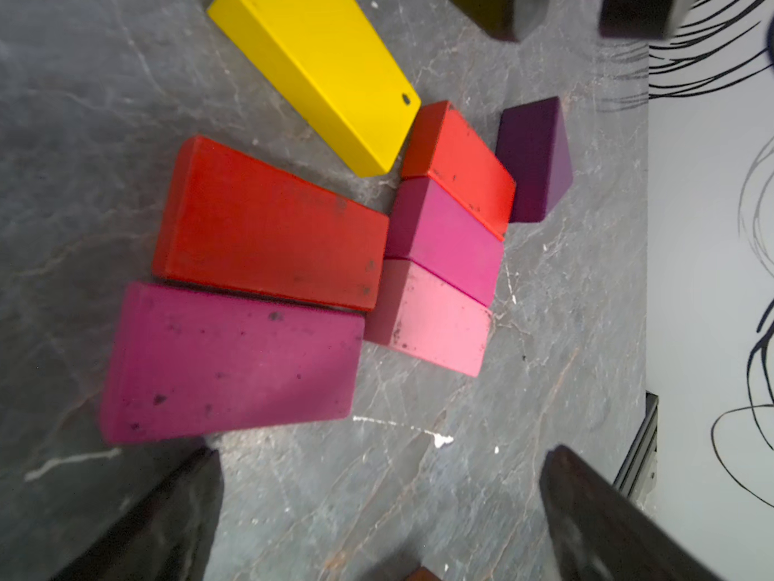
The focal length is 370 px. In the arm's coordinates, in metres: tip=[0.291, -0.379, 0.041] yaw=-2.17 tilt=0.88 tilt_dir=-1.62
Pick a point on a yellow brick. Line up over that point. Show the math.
Yellow brick: at (317, 40)
Spot straight below the gripper: (306, 418)
Gap right in the image: about -0.005 m, after correcting for the viewing angle (in raw pixels, the point is right of the landing spot)
Gap up in the image: about 0.102 m
Image right, in the arm's axes = (cos(yaw), sin(yaw)) = (cos(-2.17), sin(-2.17)) = (-0.564, -0.826)
Image up, in the arm's axes = (-sin(yaw), cos(yaw)) = (0.826, -0.564)
Move = gap right * image right + gap up * image up = -0.005 * (-0.564, -0.826) + 0.102 * (0.826, -0.564) = (0.087, -0.053) m
Target = tip + move = (0.291, -0.379) + (0.087, -0.053) = (0.378, -0.432) m
Distance to move = sqrt(0.087^2 + (-0.053)^2) = 0.102 m
Lined up before moving (within 0.02 m)? 0.102 >= 0.02, so no
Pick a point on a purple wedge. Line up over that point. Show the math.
Purple wedge: at (536, 156)
Spot straight below the gripper: (306, 418)
Gap right in the image: about 0.114 m
Gap up in the image: about 0.086 m
Image right, in the arm's axes = (cos(yaw), sin(yaw)) = (cos(-2.17), sin(-2.17)) = (-0.564, -0.826)
Image up, in the arm's axes = (-sin(yaw), cos(yaw)) = (0.826, -0.564)
Move = gap right * image right + gap up * image up = 0.114 * (-0.564, -0.826) + 0.086 * (0.826, -0.564) = (0.007, -0.143) m
Target = tip + move = (0.291, -0.379) + (0.007, -0.143) = (0.298, -0.522) m
Distance to move = sqrt(0.007^2 + (-0.143)^2) = 0.143 m
Lined up before moving (within 0.02 m)? 0.143 >= 0.02, so no
